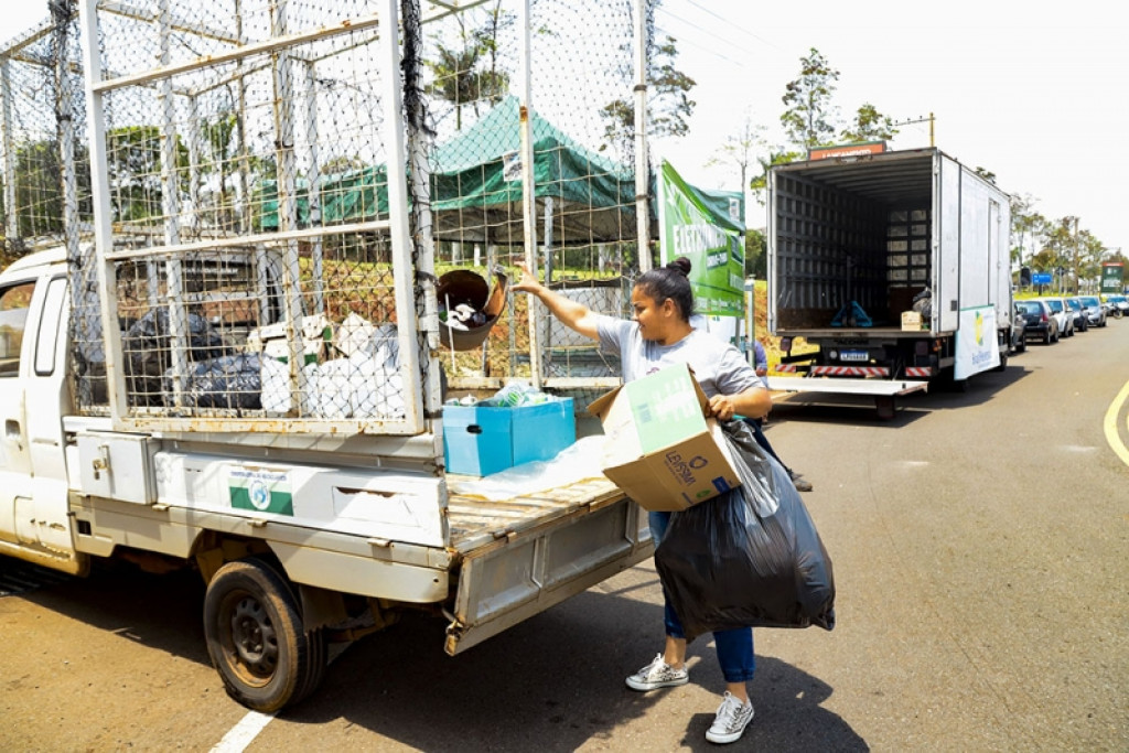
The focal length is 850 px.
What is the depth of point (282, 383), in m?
3.771
